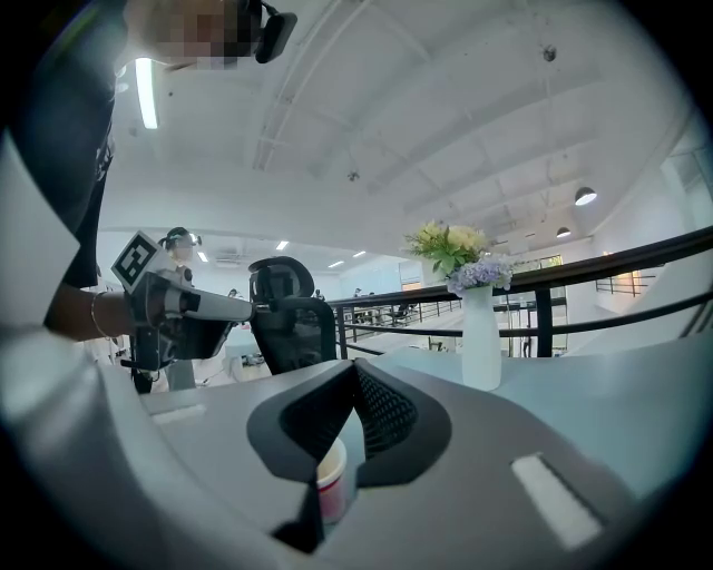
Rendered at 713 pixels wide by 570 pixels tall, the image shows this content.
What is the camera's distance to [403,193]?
3.962 metres

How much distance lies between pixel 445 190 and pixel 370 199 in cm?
193.7

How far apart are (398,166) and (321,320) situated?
3.734 meters

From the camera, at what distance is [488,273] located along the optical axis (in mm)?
264

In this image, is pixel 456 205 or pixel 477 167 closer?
pixel 477 167

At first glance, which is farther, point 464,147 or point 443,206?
point 443,206

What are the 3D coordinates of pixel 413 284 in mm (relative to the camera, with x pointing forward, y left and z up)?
(5281, -1805, -134)

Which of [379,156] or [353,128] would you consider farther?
[379,156]

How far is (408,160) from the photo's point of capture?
2.953 m

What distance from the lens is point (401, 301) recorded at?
3.149 ft

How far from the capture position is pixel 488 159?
8.563 ft

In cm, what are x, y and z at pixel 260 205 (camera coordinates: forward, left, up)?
(250.8, 167.1, 128.3)

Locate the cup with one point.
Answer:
(331, 478)

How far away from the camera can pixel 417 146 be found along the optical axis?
2.586 meters

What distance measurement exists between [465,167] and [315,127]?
3.190m

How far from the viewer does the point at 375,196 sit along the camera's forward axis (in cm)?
396.2

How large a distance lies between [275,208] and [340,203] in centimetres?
136.2

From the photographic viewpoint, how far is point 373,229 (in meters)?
3.978
